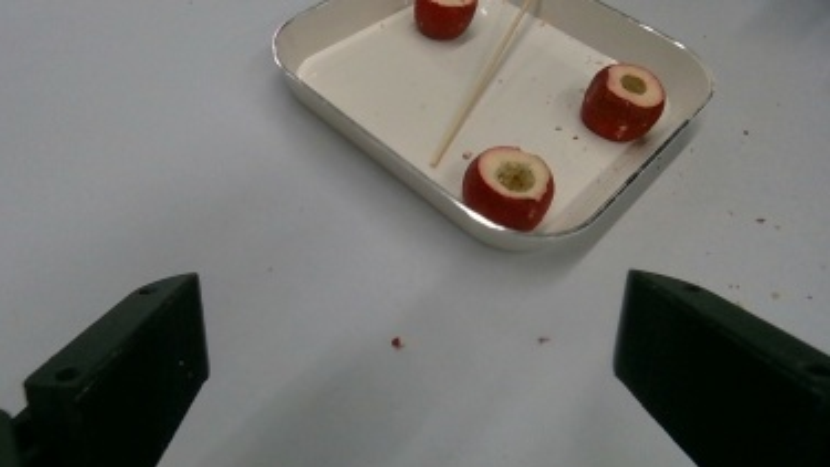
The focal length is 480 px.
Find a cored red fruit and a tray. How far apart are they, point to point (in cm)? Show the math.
Cored red fruit: pixel (623, 102), depth ≈ 18.8 cm
Tray: pixel (381, 80), depth ≈ 21.3 cm
Offset in the image plane ≈ 9.5 cm
Depth offset = 21.3 - 18.8 = 2.5 cm
Total distance = √(offset in the image plane² + depth offset²) = √(9.5² + 2.5²) = 9.8 cm
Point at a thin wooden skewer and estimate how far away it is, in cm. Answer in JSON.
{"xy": [492, 63], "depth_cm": 22.4}
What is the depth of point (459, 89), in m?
0.213
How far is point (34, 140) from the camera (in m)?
0.186
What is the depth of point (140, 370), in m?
0.071
